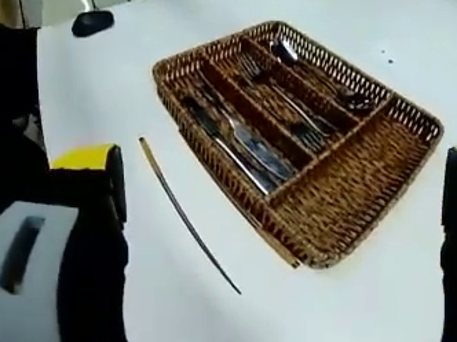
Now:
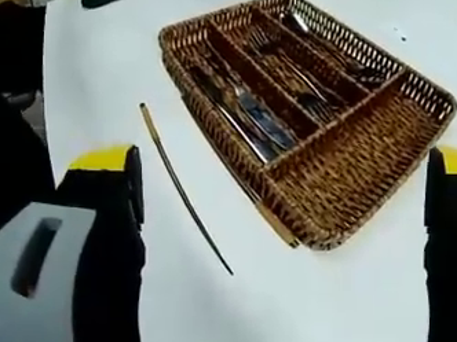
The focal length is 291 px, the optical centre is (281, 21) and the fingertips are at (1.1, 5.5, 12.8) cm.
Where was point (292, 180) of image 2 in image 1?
[290, 206]
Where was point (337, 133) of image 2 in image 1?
[330, 160]
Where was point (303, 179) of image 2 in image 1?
[300, 204]
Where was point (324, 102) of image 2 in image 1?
[316, 131]
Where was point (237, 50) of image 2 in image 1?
[230, 83]
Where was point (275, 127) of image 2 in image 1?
[271, 156]
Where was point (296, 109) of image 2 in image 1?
[290, 140]
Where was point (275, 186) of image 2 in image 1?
[276, 215]
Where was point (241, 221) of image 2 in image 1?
[246, 248]
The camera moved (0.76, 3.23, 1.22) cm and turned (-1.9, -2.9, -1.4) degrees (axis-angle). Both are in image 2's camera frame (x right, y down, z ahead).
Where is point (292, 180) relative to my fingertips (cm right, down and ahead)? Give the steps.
In image 1: (290, 206)
Lens distortion: too large to triangulate
Depth by eye ≈ 27.1 cm
Right of the camera ≈ 1.1 cm
Down from the camera ≈ 16.7 cm
Offset = (right, down, depth) - fingertips = (1.1, 16.7, 27.1) - (1.1, 5.5, 12.8) = (0.0, 11.2, 14.3) cm
Between the fingers? no
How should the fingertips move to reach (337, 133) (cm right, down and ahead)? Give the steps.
In image 1: (330, 160)
Lens distortion: too large to triangulate
Depth by eye ≈ 31.5 cm
Right of the camera ≈ 6.5 cm
Down from the camera ≈ 13.1 cm
Offset = (right, down, depth) - fingertips = (6.5, 13.1, 31.5) - (1.1, 5.5, 12.8) = (5.4, 7.6, 18.7) cm
Between the fingers? no
